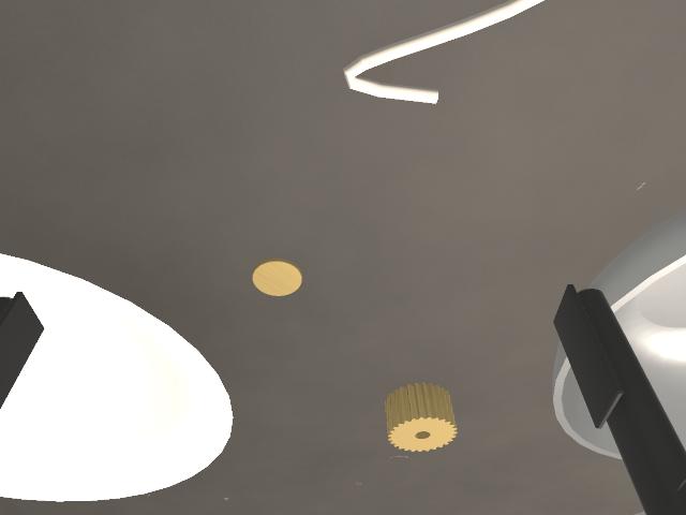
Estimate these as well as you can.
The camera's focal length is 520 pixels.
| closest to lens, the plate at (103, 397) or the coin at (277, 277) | coin |
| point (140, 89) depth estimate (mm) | 152 |
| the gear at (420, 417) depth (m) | 0.246 |
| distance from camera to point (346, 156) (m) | 0.169 |
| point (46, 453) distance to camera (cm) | 27.5 |
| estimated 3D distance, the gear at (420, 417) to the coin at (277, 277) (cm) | 10.2 |
